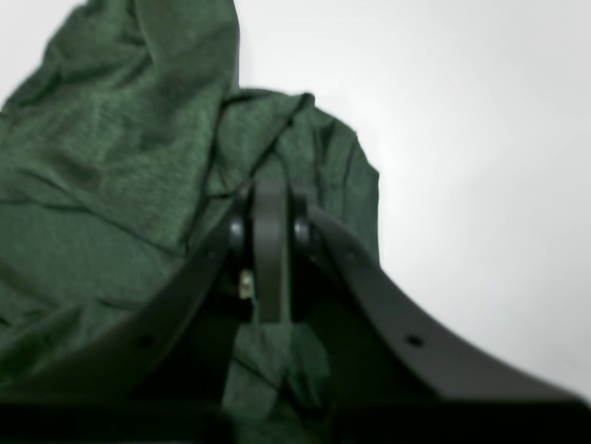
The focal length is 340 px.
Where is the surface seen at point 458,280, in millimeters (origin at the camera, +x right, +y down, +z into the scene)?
(91, 33, 188)

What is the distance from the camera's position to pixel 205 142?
0.198m

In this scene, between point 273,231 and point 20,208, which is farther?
point 20,208

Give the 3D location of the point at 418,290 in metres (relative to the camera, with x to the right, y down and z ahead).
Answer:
(0.070, 0.039, 0.192)

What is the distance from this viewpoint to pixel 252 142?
191 millimetres

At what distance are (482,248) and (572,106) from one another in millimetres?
90

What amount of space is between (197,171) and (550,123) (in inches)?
7.83

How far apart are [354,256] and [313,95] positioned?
0.137 m

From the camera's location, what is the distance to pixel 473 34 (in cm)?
19.4

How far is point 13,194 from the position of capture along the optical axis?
238 millimetres

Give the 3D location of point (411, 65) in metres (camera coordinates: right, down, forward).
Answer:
(0.070, -0.094, 0.201)

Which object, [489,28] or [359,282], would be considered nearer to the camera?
[359,282]

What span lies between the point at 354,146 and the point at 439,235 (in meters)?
0.071

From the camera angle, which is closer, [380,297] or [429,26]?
[380,297]

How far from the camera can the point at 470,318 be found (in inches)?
7.31

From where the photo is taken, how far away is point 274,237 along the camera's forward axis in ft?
0.321

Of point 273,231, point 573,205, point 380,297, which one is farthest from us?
point 573,205

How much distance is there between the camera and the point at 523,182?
18.4 centimetres

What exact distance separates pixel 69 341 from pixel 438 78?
28.3cm

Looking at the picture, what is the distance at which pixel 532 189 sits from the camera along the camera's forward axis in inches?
7.20

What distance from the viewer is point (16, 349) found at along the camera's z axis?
219 millimetres

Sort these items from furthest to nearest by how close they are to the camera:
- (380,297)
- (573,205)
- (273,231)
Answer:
(573,205) > (273,231) > (380,297)

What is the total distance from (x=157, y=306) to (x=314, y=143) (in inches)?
5.46
